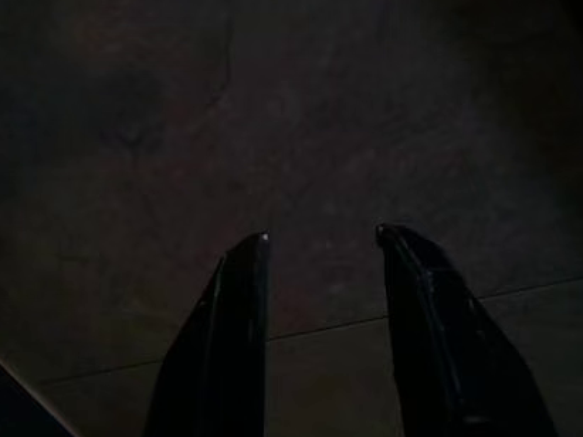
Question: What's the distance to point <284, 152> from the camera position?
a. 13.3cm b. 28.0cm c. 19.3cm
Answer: b

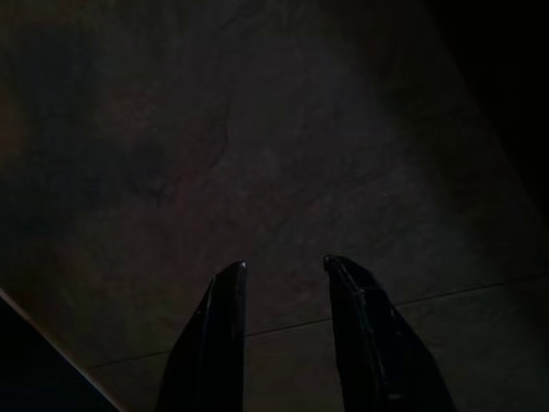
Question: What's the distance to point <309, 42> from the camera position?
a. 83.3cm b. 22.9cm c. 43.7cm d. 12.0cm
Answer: b

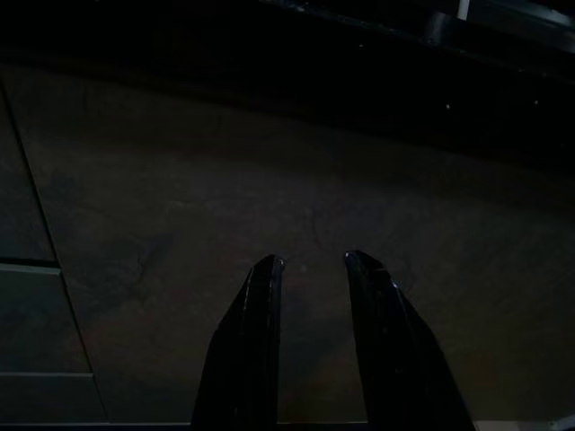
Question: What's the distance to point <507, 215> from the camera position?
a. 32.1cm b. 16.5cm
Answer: a

